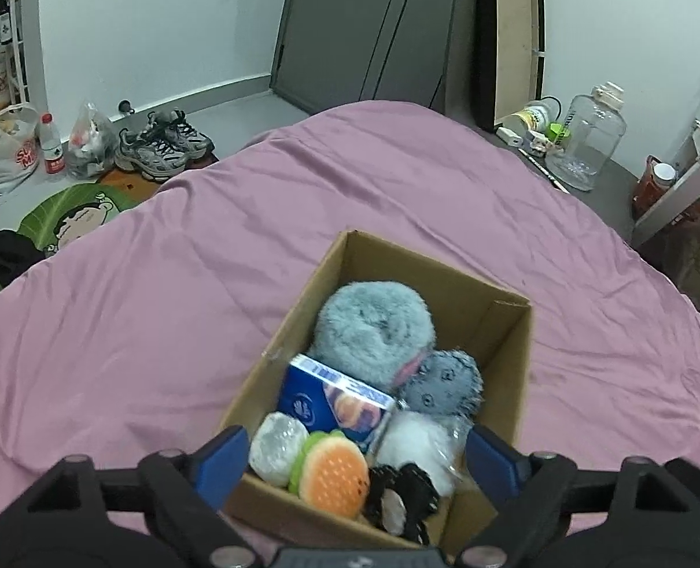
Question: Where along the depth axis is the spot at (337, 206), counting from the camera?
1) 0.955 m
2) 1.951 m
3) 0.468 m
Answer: 3) 0.468 m

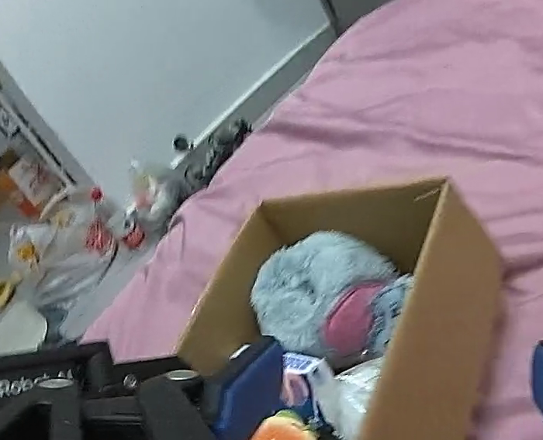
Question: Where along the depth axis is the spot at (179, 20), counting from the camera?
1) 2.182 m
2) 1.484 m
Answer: 2) 1.484 m

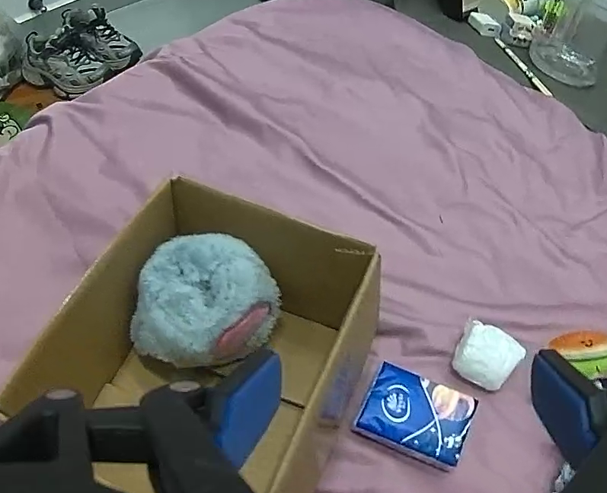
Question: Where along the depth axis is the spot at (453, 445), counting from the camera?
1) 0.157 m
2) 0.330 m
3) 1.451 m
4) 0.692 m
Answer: 2) 0.330 m

